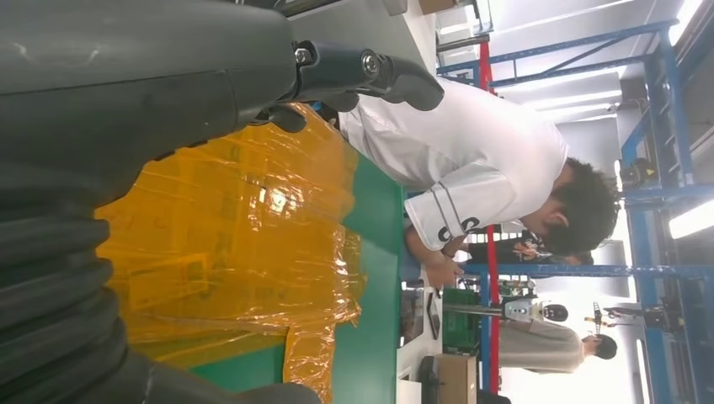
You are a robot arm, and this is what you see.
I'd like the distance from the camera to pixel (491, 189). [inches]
about 31.2 in

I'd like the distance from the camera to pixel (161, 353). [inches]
about 11.4 in

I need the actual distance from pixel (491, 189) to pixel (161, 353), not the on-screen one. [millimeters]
about 691 mm

